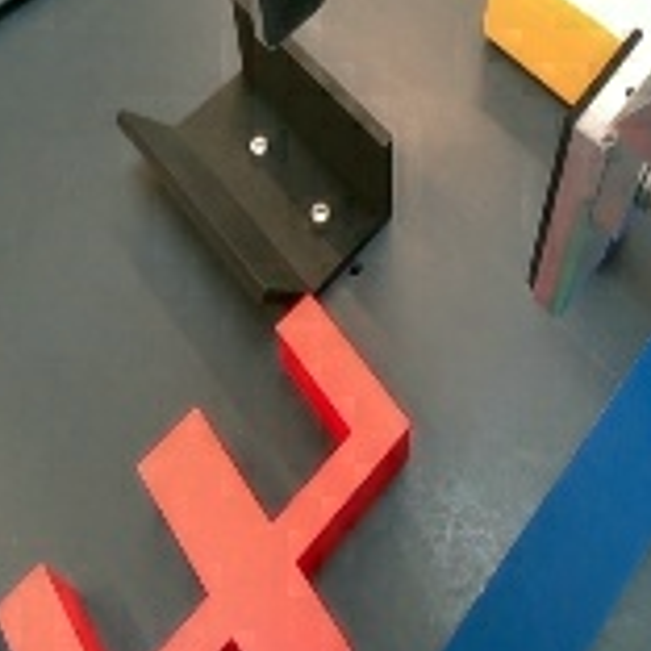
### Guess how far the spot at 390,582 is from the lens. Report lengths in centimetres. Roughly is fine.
Its depth is about 28 centimetres.

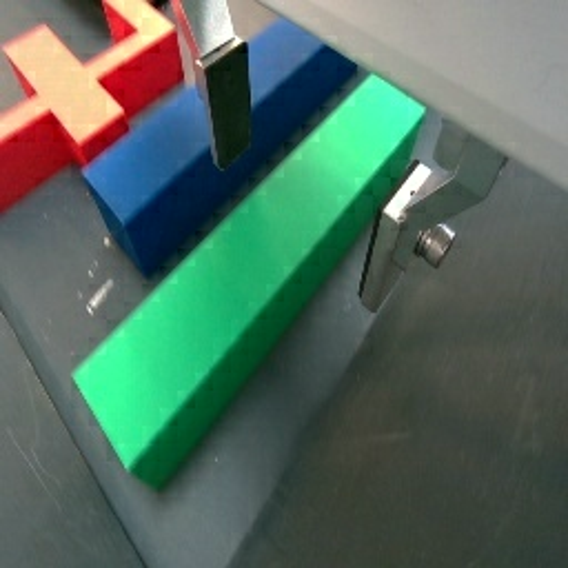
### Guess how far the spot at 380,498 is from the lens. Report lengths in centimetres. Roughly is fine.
Its depth is about 11 centimetres.

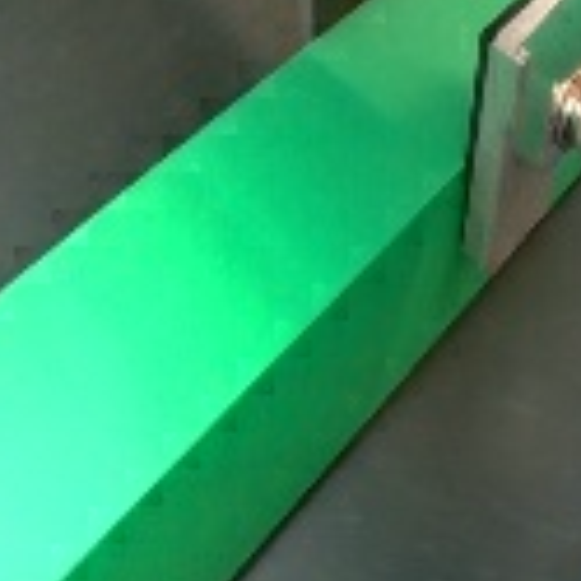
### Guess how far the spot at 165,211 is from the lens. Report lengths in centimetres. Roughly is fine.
Its depth is about 14 centimetres.

